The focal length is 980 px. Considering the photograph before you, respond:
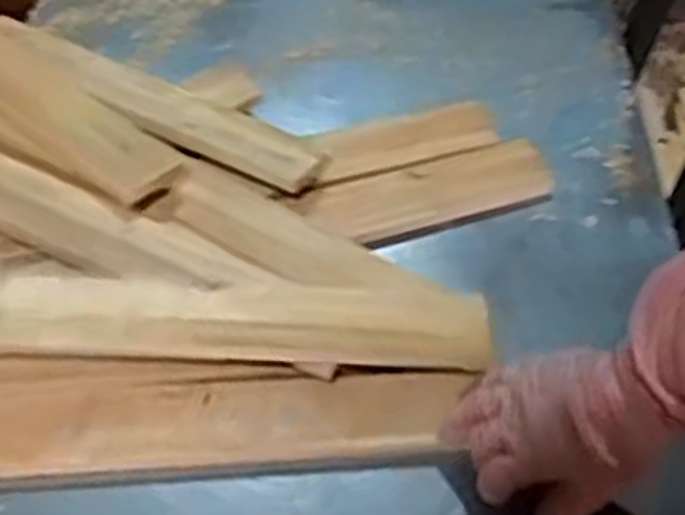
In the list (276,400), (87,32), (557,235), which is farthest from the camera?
(87,32)

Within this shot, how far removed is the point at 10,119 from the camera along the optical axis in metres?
0.817

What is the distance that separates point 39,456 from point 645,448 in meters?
0.410

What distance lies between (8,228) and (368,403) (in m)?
0.306

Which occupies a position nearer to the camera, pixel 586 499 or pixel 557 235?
pixel 586 499

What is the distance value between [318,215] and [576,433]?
292 mm

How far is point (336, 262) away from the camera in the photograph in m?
0.759

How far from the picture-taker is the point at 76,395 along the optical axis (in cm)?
72.7

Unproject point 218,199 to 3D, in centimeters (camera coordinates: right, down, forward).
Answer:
(-10.2, -4.8, 81.0)

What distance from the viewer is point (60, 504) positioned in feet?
2.268

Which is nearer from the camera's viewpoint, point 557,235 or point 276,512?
point 276,512

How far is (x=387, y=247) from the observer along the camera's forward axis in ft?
2.733

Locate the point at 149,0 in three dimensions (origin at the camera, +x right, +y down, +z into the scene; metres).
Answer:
(-0.203, -0.270, 1.012)

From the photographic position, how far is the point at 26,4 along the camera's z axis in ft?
3.284

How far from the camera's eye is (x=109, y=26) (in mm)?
979

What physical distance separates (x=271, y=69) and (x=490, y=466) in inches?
18.25

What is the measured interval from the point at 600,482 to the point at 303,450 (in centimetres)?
20.8

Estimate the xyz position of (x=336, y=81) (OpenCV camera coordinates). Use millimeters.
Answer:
(-6, -172, 943)

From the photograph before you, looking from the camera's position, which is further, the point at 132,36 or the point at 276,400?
the point at 132,36

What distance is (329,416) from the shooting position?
734mm

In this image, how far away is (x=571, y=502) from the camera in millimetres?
670

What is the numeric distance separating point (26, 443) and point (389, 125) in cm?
41.6

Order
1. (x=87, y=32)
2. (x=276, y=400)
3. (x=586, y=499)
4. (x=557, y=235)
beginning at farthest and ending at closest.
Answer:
1. (x=87, y=32)
2. (x=557, y=235)
3. (x=276, y=400)
4. (x=586, y=499)
